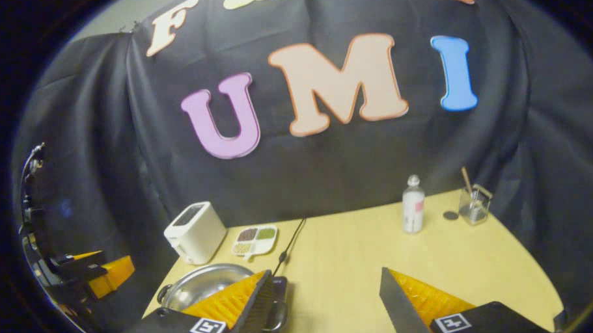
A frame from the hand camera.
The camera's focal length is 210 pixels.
(1) How far away does the spot at pixel (204,305) sit from the point where this was shot?
A. 1.6 inches
B. 6.0 inches
C. 3.1 inches
Solution: C.
(2) The spot at pixel (422,162) from the spot at pixel (204,305), distance?
A. 40.6 inches
B. 27.6 inches
Solution: B.
(3) Depth estimate for the spot at pixel (400,227), please.
A. 21.7 inches
B. 44.4 inches
Solution: A.
(4) Check which of the spot at pixel (200,168) and the spot at pixel (388,256) is farther from the camera.
A. the spot at pixel (388,256)
B. the spot at pixel (200,168)
Solution: B.
